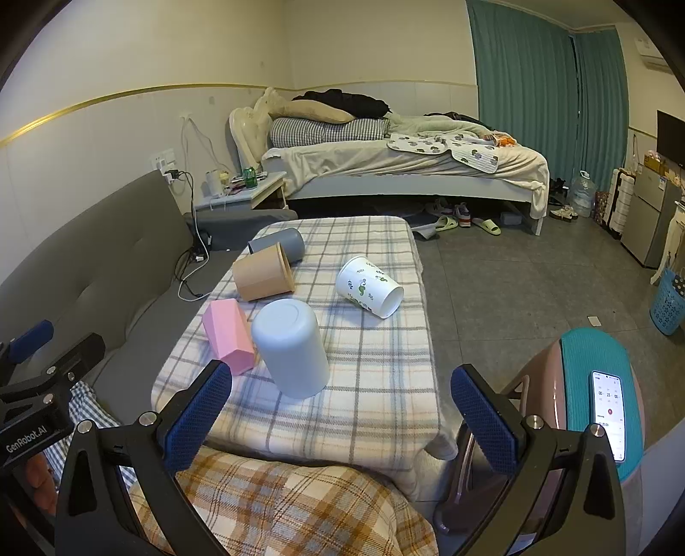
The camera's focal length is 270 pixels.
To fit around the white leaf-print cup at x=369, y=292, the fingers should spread 6.0 cm.
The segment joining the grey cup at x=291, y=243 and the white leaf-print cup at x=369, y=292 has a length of 21.7 cm.
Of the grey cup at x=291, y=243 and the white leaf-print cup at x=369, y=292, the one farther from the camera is the grey cup.
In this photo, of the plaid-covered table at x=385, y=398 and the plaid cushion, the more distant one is the plaid-covered table.
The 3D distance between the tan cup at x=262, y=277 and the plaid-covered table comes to 26.2 cm.
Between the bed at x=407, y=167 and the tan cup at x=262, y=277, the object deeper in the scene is the bed.
